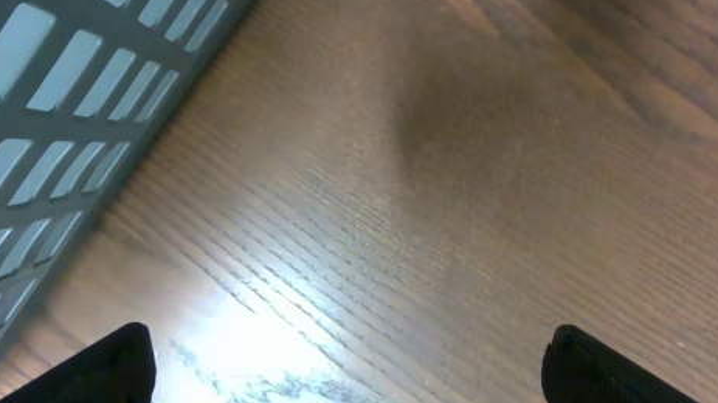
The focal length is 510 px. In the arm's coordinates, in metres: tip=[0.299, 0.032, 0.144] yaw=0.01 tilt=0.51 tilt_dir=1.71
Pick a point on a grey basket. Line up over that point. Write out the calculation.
Grey basket: pixel (47, 6)
Going straight down, the gripper lands at: (363, 258)
Error right in the picture ≈ -0.071 m
Error up in the picture ≈ 0.075 m
Picture right, in the arm's axes = (cos(yaw), sin(yaw)) = (cos(0.01), sin(0.01)) = (1.000, 0.010)
Picture up, in the arm's axes = (-sin(yaw), cos(yaw)) = (-0.010, 1.000)
Move = error right * picture right + error up * picture up = -0.071 * (1.000, 0.010) + 0.075 * (-0.010, 1.000) = (-0.072, 0.074) m
Goal = tip + move = (0.299, 0.032) + (-0.072, 0.074) = (0.227, 0.106) m
Length of the move = sqrt((-0.072)^2 + 0.074^2) = 0.103 m
Lined up already (within 0.02 m)? 0.103 >= 0.02, so no
